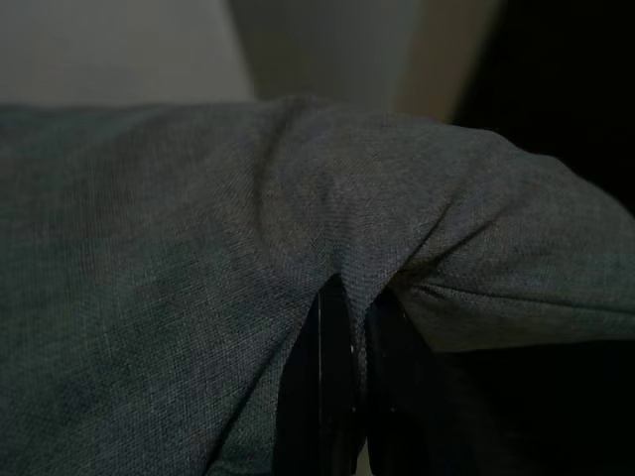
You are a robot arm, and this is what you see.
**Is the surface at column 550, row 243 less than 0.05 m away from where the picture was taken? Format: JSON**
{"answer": false}

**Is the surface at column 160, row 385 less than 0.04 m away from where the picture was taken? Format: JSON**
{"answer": false}

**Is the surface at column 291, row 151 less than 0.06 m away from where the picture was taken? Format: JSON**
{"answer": false}

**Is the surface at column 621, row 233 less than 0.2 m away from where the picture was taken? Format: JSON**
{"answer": true}

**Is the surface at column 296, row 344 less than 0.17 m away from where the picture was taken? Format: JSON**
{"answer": true}

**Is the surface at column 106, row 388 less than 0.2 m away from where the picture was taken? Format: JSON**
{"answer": true}

